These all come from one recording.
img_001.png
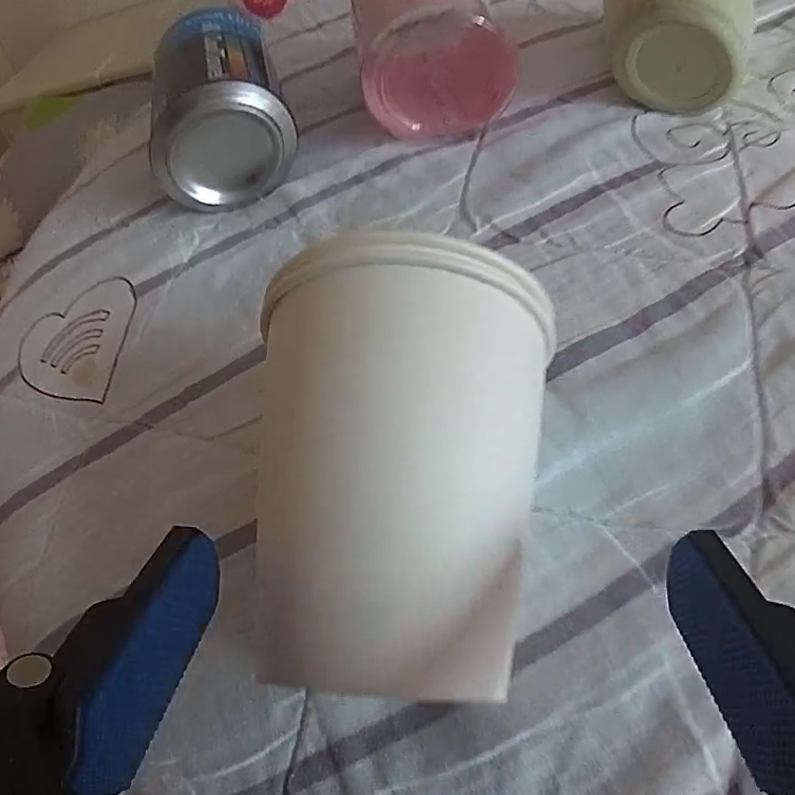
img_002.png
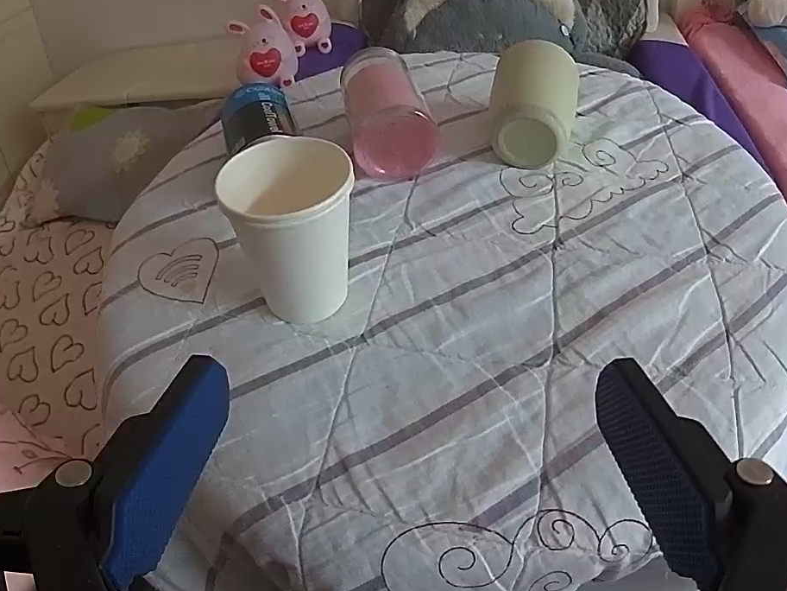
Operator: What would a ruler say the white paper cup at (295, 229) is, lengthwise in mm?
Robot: 108 mm
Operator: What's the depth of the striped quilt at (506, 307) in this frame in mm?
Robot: 317 mm
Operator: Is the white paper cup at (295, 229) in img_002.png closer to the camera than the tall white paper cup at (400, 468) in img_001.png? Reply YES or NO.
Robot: NO
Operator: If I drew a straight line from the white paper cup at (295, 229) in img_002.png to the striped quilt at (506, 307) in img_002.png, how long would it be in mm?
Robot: 136 mm
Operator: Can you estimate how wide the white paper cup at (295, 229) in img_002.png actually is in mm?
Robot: 62 mm
